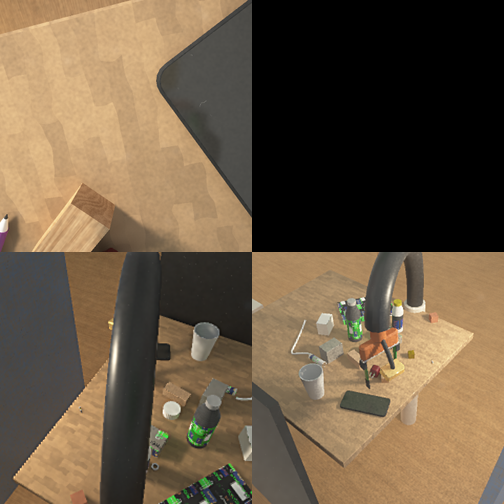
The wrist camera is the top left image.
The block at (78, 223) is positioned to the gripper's left.
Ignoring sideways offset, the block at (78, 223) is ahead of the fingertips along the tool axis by 1.1 inches.
